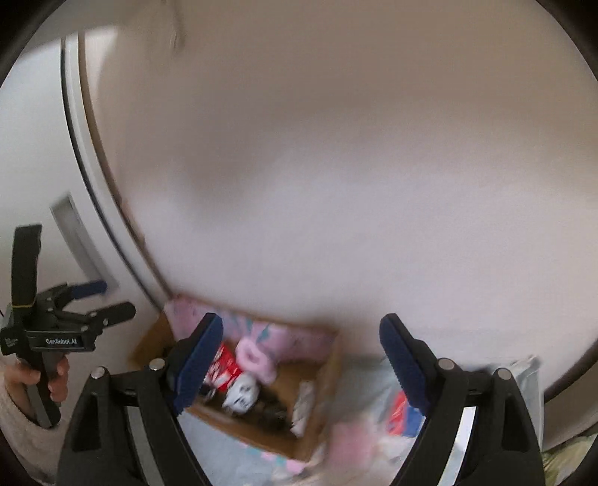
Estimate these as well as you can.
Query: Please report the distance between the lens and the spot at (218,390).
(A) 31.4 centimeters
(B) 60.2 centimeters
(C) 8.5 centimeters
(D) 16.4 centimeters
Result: (A)
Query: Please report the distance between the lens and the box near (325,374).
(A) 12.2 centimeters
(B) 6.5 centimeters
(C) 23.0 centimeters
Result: (C)
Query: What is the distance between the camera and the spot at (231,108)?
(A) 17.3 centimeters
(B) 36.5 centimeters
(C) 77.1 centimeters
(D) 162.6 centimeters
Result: (A)
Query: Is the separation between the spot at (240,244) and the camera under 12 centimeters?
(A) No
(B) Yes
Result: (A)
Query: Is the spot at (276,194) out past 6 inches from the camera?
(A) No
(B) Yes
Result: (B)
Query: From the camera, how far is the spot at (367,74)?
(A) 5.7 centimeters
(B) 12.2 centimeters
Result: (B)
